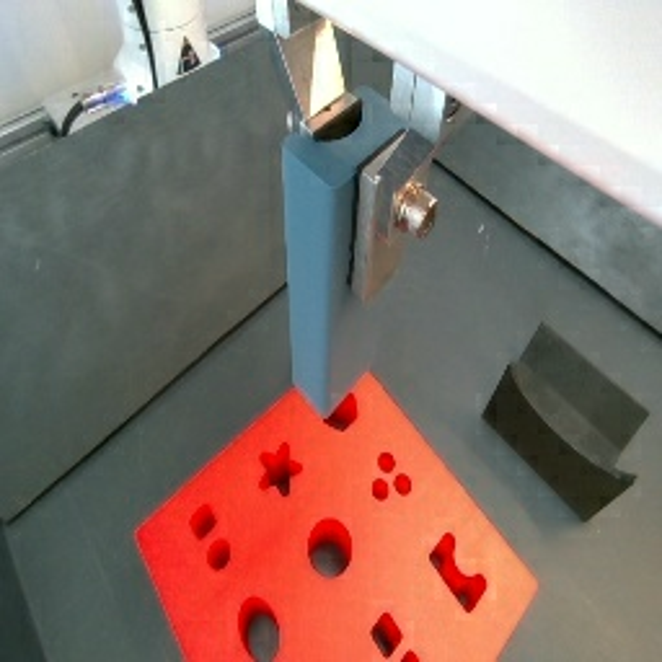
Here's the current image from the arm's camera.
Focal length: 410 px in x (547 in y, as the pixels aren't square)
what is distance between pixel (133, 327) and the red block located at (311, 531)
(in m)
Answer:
They're about 0.237 metres apart.
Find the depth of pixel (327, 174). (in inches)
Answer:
It's 4.8 inches away.
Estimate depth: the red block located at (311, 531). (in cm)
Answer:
The camera is 33.1 centimetres from the red block located at (311, 531).
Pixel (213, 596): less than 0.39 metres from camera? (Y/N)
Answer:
Y
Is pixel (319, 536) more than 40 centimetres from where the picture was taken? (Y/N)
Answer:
N
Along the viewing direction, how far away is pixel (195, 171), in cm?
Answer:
Close to 41.5 centimetres.
